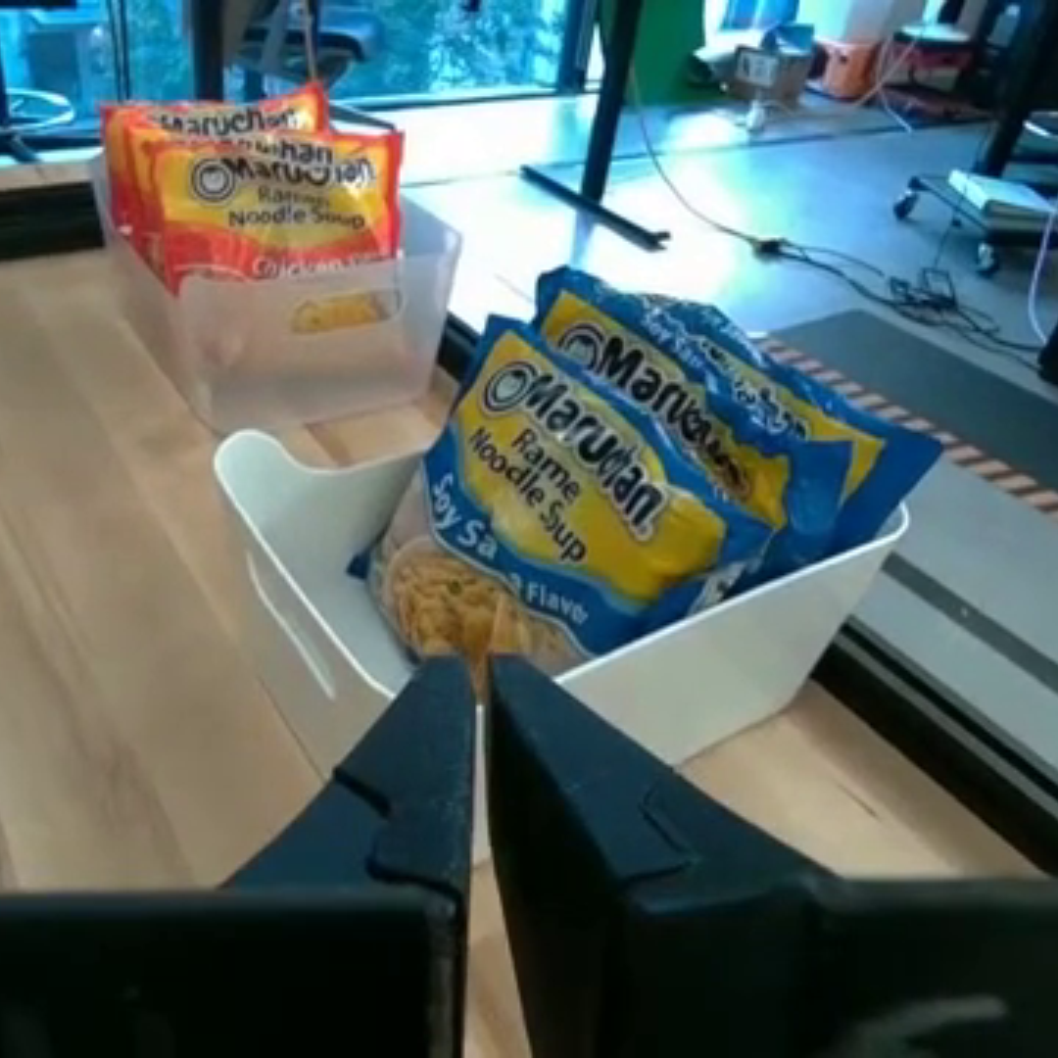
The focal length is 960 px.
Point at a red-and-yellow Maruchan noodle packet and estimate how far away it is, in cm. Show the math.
Pixel: (280, 204)
Edges: (161, 216), (398, 199)
Apparent size = √((398 - 161)² + (216 - 199)²) = 238 px
Physical size ≈ 11.5 cm
Distance = focal length · physical size / apparent size = 960 · 11.5 / 238 = 46.4 cm
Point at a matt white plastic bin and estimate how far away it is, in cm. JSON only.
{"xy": [706, 677], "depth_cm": 28.2}
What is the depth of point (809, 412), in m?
0.29
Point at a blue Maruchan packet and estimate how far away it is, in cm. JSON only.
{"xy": [792, 407], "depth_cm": 29.4}
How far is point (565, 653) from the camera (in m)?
0.27
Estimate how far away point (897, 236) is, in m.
3.21
